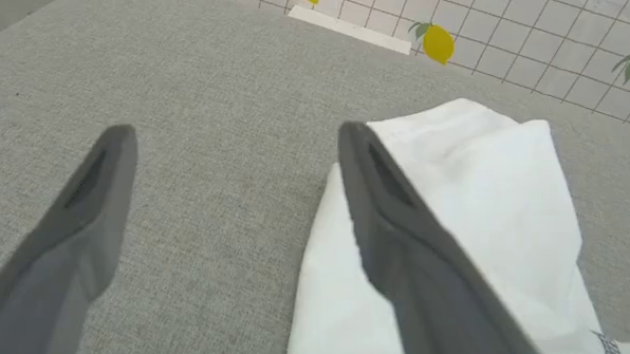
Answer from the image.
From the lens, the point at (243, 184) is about 26 cm away.
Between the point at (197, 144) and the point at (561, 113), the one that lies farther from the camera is the point at (561, 113).
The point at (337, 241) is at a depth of 24 cm.
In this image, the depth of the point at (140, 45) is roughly 34 cm.
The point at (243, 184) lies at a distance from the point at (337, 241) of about 6 cm.
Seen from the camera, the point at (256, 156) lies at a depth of 28 cm.
